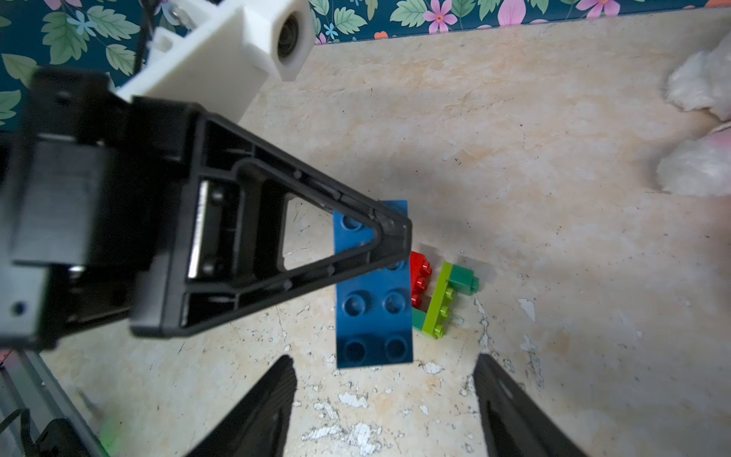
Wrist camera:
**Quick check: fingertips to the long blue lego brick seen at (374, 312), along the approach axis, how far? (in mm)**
20 mm more.

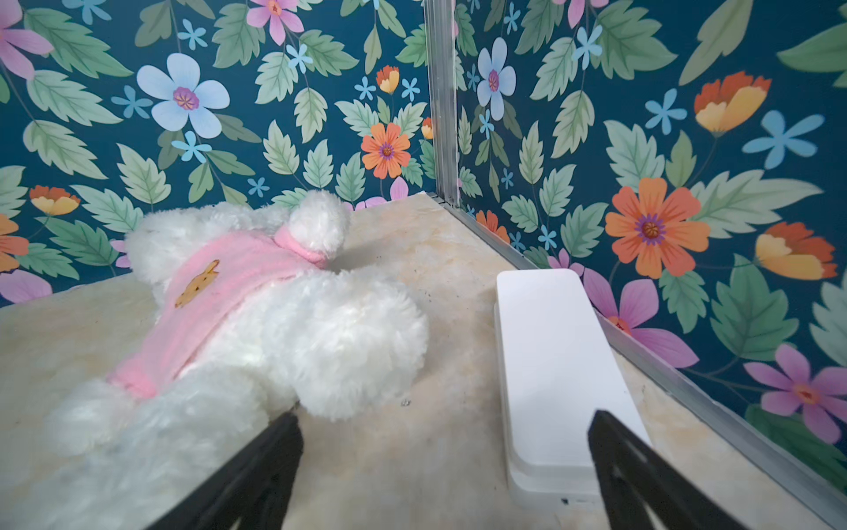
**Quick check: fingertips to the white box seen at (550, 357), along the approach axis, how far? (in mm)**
78 mm more.

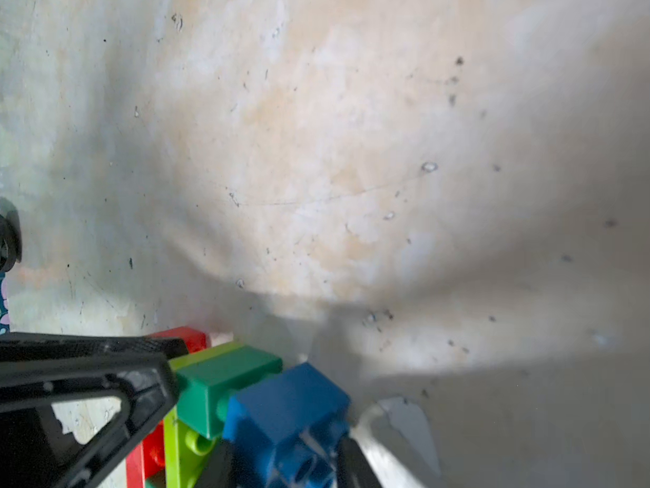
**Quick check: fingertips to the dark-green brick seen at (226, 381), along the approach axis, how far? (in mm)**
20 mm more.

